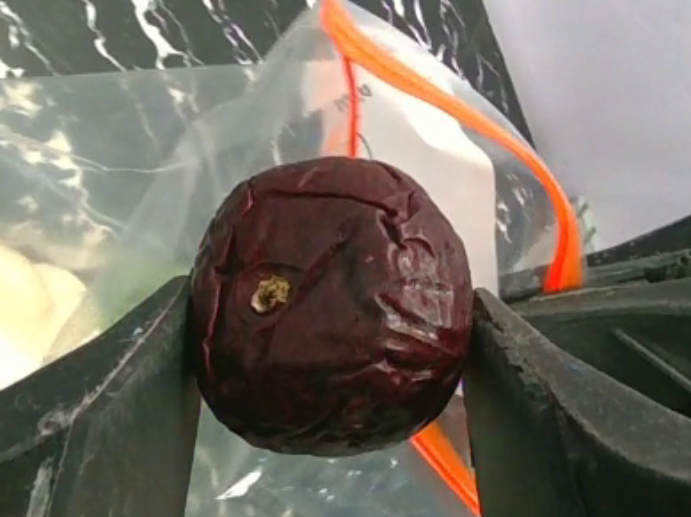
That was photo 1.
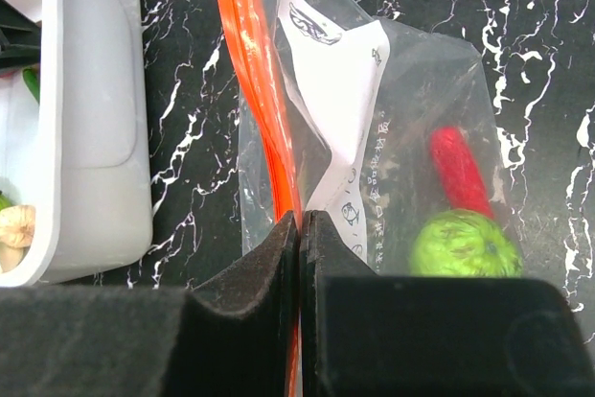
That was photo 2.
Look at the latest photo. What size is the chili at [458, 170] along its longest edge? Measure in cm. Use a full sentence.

At full length, the chili at [458, 170] measures close to 8 cm.

